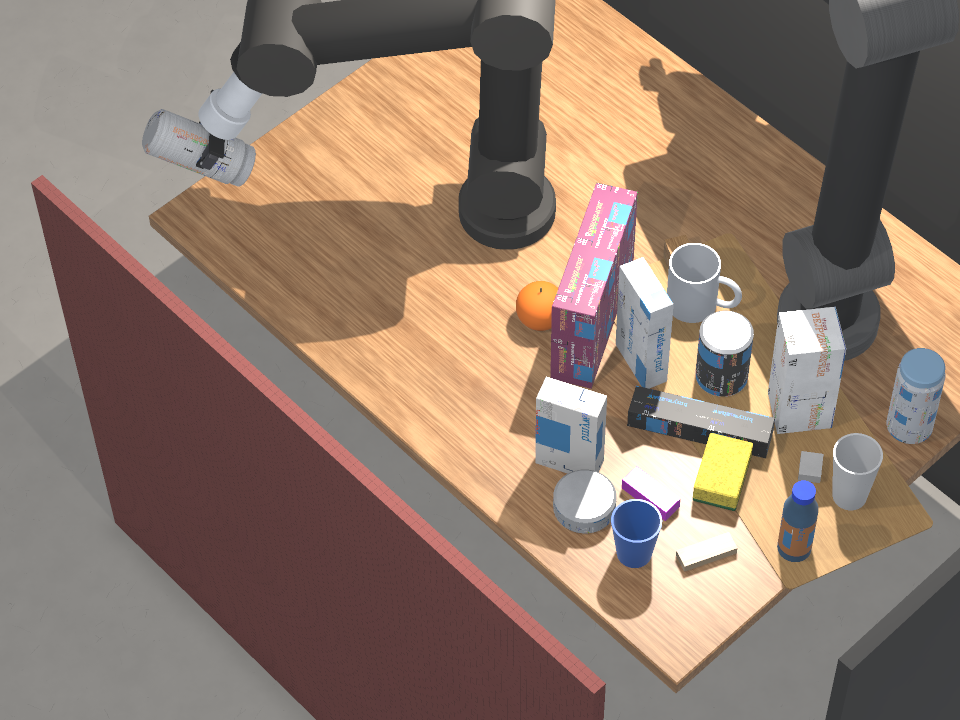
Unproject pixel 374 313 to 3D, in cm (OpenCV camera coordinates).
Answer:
(-15.1, -6.7, 362.6)

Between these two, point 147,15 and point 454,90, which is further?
point 147,15

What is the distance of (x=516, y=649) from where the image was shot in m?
3.14

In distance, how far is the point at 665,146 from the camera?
3.80 metres

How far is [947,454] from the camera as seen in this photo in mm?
4166

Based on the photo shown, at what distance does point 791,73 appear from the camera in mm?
3853

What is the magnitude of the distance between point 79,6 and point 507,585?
1.54 m

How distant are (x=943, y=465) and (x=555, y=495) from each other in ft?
3.40

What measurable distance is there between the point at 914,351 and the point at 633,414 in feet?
1.28

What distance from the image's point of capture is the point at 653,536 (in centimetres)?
330.9

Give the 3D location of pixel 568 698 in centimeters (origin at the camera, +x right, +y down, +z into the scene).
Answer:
(10.9, 41.6, 310.8)

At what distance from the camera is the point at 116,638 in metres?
4.11

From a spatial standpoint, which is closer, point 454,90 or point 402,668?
point 402,668

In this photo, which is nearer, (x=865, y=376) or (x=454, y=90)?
(x=865, y=376)

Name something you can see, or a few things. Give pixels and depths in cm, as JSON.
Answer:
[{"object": "box", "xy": [644, 323], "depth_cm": 342.7}]

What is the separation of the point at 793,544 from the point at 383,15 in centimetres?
89.3

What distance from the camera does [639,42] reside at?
3.92m

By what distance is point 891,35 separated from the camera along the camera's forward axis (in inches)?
117.71
